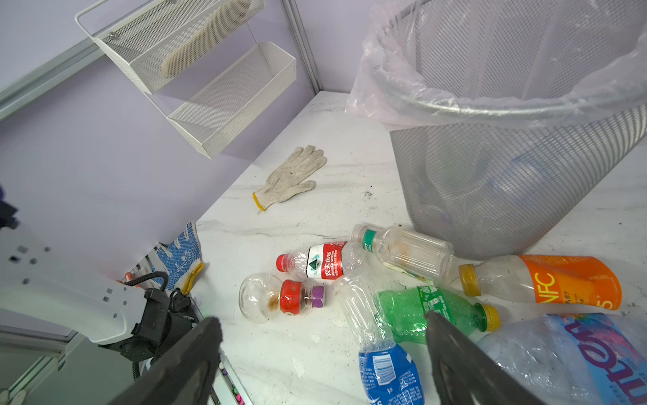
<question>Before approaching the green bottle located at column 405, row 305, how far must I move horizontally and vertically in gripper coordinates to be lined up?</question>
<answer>The gripper should go 12.3 cm right and 18.4 cm down.</answer>
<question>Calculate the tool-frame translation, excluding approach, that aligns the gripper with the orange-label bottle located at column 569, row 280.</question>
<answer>It's 28.9 cm right and 11.1 cm down.</answer>
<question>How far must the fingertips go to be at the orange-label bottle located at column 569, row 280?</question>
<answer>33.5 cm in a straight line.</answer>
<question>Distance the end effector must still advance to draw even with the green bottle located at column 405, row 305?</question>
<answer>The green bottle located at column 405, row 305: 15.6 cm.</answer>
